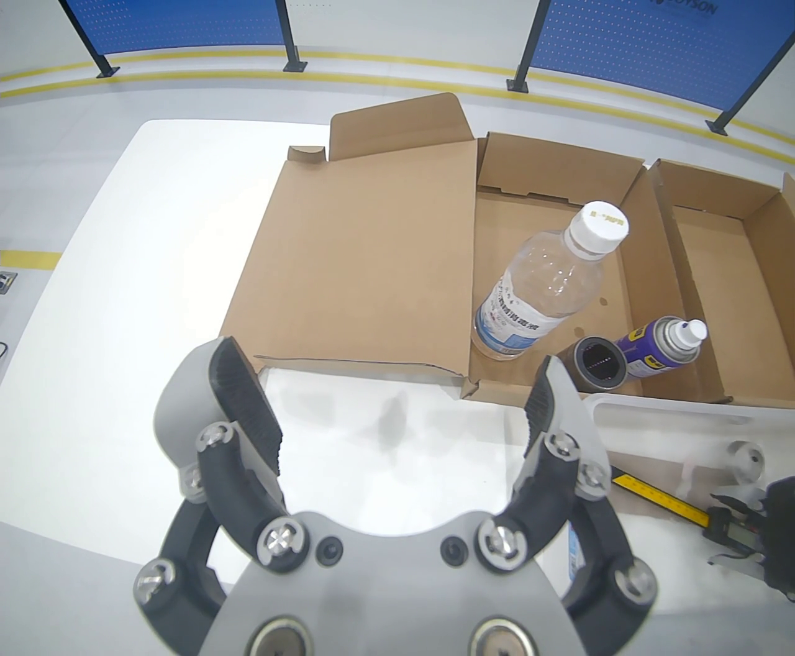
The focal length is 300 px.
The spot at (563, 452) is 22.7 centimetres above the work surface.
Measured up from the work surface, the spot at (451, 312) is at 6.1 centimetres.
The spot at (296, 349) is 2.2 centimetres above the work surface.
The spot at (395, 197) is 4.1 centimetres above the work surface.
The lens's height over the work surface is 31.4 centimetres.
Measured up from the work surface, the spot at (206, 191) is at 0.0 centimetres.
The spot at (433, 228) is 5.4 centimetres above the work surface.
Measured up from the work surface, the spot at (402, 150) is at 4.1 centimetres.
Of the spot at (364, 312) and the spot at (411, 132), the spot at (364, 312) is lower.
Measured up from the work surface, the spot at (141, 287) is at 0.0 centimetres.
